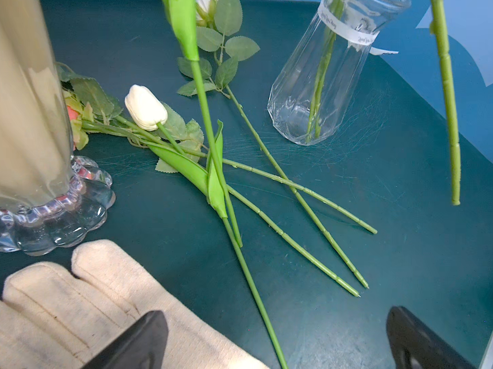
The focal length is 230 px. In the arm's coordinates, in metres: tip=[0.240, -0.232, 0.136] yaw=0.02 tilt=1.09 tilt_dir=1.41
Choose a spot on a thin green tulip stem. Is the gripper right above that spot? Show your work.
Thin green tulip stem: at (226, 224)
Where the gripper would land: (232, 325)
Offset right in the image: about -0.015 m
Offset up in the image: about 0.080 m
Image right, in the arm's axes = (cos(yaw), sin(yaw)) = (cos(0.02), sin(0.02)) = (1.000, 0.020)
Image up, in the arm's axes = (-sin(yaw), cos(yaw)) = (-0.020, 1.000)
Move = offset right * image right + offset up * image up = -0.015 * (1.000, 0.020) + 0.080 * (-0.020, 1.000) = (-0.017, 0.080) m
Target = tip + move = (0.240, -0.232) + (-0.017, 0.080) = (0.223, -0.152) m
Length of the move = sqrt((-0.017)^2 + 0.080^2) = 0.082 m
Lined up (within 0.02 m)? 0.082 >= 0.02, so no
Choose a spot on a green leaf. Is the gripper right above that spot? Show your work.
Green leaf: at (242, 47)
Where the gripper would land: (232, 325)
Offset right in the image: about -0.027 m (measured parallel to the ground, though from here the point appears right of the landing spot)
Offset up in the image: about 0.347 m
Image right, in the arm's axes = (cos(yaw), sin(yaw)) = (cos(0.02), sin(0.02)) = (1.000, 0.020)
Image up, in the arm's axes = (-sin(yaw), cos(yaw)) = (-0.020, 1.000)
Move = offset right * image right + offset up * image up = -0.027 * (1.000, 0.020) + 0.347 * (-0.020, 1.000) = (-0.034, 0.346) m
Target = tip + move = (0.240, -0.232) + (-0.034, 0.346) = (0.206, 0.114) m
Length of the move = sqrt((-0.034)^2 + 0.346^2) = 0.348 m
Lined up (within 0.02 m)? 0.348 >= 0.02, so no
